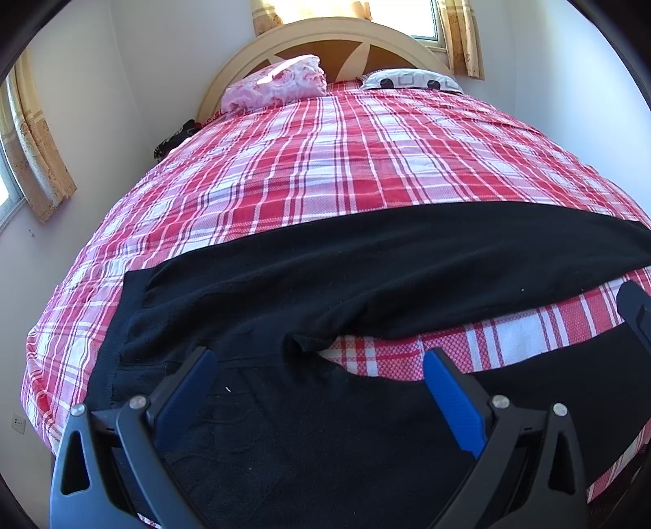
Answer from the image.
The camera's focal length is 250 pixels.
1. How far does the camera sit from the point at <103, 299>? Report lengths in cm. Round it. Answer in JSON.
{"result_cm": 26}
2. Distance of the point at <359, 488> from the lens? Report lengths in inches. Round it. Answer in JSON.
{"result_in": 4}
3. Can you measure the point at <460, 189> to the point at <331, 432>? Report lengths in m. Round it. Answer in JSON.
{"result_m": 0.32}
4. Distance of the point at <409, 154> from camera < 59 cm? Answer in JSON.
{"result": true}
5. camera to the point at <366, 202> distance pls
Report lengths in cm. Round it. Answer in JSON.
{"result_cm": 30}
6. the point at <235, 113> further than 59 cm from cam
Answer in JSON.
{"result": true}
